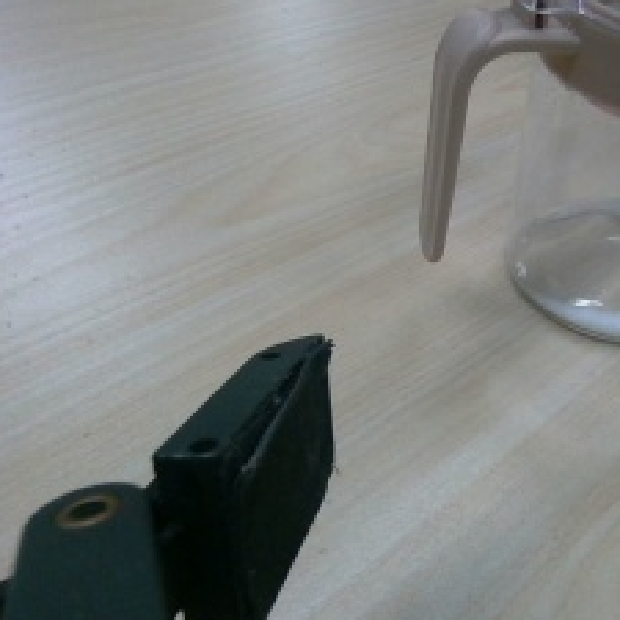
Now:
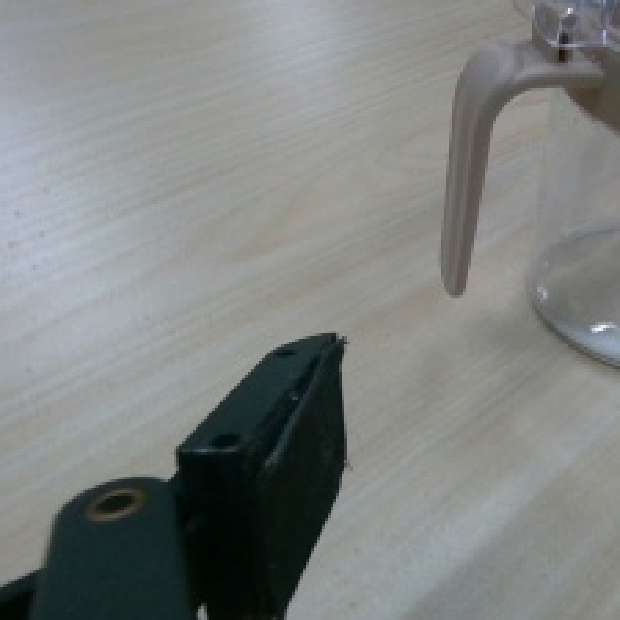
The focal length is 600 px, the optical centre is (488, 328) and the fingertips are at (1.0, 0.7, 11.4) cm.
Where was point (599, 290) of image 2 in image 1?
[576, 265]
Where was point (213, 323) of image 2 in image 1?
[194, 285]
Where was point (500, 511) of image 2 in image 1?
[470, 468]
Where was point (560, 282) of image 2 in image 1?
[538, 257]
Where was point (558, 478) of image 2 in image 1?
[528, 438]
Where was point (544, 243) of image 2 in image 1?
[522, 220]
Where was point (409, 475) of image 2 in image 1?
[383, 432]
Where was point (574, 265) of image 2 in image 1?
[552, 241]
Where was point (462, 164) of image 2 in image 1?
[441, 126]
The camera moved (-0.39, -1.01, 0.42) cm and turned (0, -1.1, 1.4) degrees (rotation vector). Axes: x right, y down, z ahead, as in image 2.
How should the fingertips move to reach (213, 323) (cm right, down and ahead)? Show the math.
In image 1: (194, 285)
Lens distortion: small
Corrected for the turn = (194, 285) rotated by (0, 1.1, -1.4) degrees = (207, 292)
Disparity in y = 292 − 323 = -31 px
Pixels from centre = 292 − 328 = -36 px
Depth = (focal length × move down − pixels from centre × move ahead) / disparity = (600 × (-1.01) − (-36) × 0.42) / (-31) = (-606 − (-15.12)) / (-31) = -590.88 / (-31) = 19.1 cm
Right of the camera = (x − centre x) × depth / focal length = (213 − 488) × 19.1 / 600 = -8.8 cm
Down from the camera = (y − centre y) × depth / focal length = (323 − 328) × 19.1 / 600 = -0.2 cm
From the fingertips = (right, down, depth) − fingertips = (-8.8, -0.2, 19.1) − (1.0, 0.7, 11.4) = (-9.8, -0.9, 7.7) cm
If I closed now, would that point be between the fingertips? no
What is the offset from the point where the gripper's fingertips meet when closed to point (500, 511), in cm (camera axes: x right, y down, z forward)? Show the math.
In image 1: (470, 468)
Lens distortion: small
Corrected for the turn = (470, 468) rotated by (0, 1.1, -1.4) degrees = (485, 468)
Disparity in y = 468 − 511 = -43 px
Pixels from centre = 468 − 328 = 140 px
Depth = (focal length × move down − pixels from centre × move ahead) / disparity = (600 × (-1.01) − 140 × 0.42) / (-43) = (-606 − 58.8) / (-43) = -664.8 / (-43) = 15.5 cm
Right of the camera = (x − centre x) × depth / focal length = (500 − 488) × 15.5 / 600 = 0.3 cm
Down from the camera = (y − centre y) × depth / focal length = (511 − 328) × 15.5 / 600 = 4.7 cm
From the fingertips = (right, down, depth) − fingertips = (0.3, 4.7, 15.5) − (1.0, 0.7, 11.4) = (-0.7, 4.0, 4.1) cm
If I closed now, would that point be between the fingertips? no
